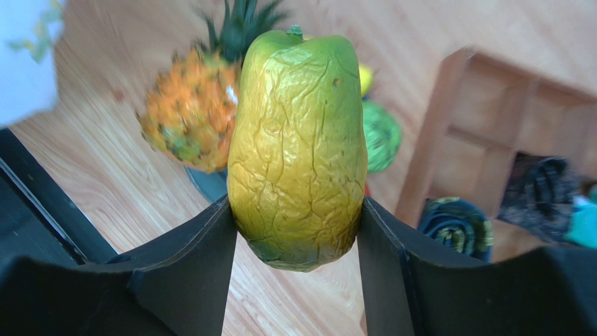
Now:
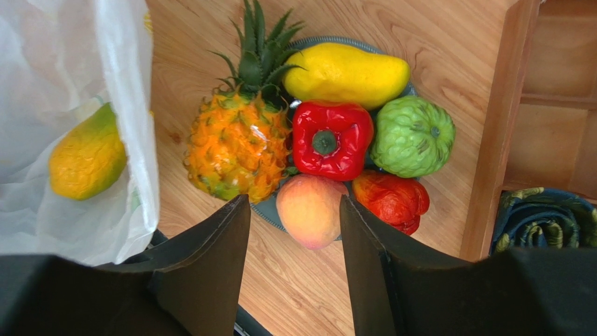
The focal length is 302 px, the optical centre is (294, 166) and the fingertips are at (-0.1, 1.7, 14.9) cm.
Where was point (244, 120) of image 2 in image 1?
[221, 81]
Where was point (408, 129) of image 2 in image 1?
[368, 125]
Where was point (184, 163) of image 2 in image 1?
[137, 114]
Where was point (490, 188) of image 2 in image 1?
[416, 197]
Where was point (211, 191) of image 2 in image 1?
[168, 145]
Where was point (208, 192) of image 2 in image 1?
[165, 146]
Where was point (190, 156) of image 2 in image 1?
[151, 103]
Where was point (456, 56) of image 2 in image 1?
[403, 84]
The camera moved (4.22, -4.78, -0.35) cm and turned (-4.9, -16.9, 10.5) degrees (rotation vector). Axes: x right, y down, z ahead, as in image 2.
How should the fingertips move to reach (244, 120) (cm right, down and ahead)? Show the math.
Same point in image 1: (221, 81)
Lens distortion: small
Corrected for the turn = (221, 81) rotated by (4.9, 16.9, -10.5) degrees = (294, 62)
Parallax in y = 62 - 120 = -58 px
Pixels from centre = 62 - 166 = -104 px
Depth = (focal length × move down - pixels from centre × move ahead) / parallax = (302 × (-4.78) - (-104) × (-0.35)) / (-58) = (-1443.56 - 36.4) / (-58) = -1479.96 / (-58) = 25.5 cm
Right of the camera = (x - centre x) × depth / focal length = (244 - 294) × 25.5 / 302 = -4.2 cm
Down from the camera = (y - centre y) × depth / focal length = (120 - 166) × 25.5 / 302 = -3.9 cm
Offset = (right, down, depth) - fingertips = (-4.2, -3.9, 25.5) - (-0.1, 1.7, 14.9) = (-4.1, -5.6, 10.6) cm
Between the fingers? no
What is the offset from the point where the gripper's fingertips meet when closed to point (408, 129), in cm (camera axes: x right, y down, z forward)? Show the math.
Same point in image 1: (368, 125)
Lens distortion: small
Corrected for the turn = (368, 125) rotated by (4.9, 16.9, -10.5) degrees = (462, 68)
Parallax in y = 68 - 129 = -61 px
Pixels from centre = 68 - 166 = -98 px
Depth = (focal length × move down - pixels from centre × move ahead) / parallax = (302 × (-4.78) - (-98) × (-0.35)) / (-61) = (-1443.56 - 34.3) / (-61) = -1477.86 / (-61) = 24.2 cm
Right of the camera = (x - centre x) × depth / focal length = (408 - 294) × 24.2 / 302 = 9.1 cm
Down from the camera = (y - centre y) × depth / focal length = (129 - 166) × 24.2 / 302 = -3.0 cm
Offset = (right, down, depth) - fingertips = (9.1, -3.0, 24.2) - (-0.1, 1.7, 14.9) = (9.2, -4.7, 9.3) cm
Between the fingers? no
